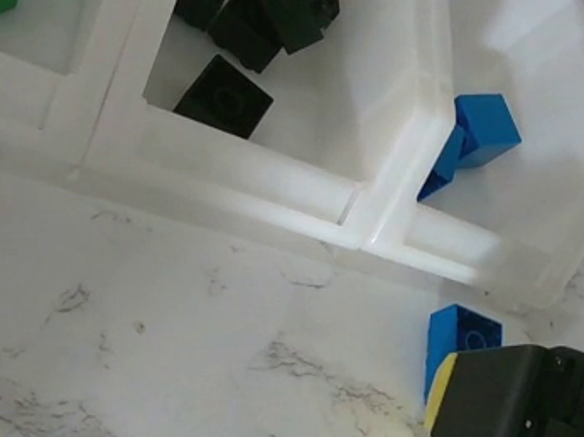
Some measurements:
<question>which is nearer, the point at (7, 385) or the point at (191, 88)</question>
<answer>the point at (7, 385)</answer>
<question>What's the distance from my viewpoint to the point at (7, 178)?</question>
<answer>25.6 centimetres</answer>
<question>Estimate depth: the point at (181, 363).</question>
<answer>25.9 centimetres</answer>
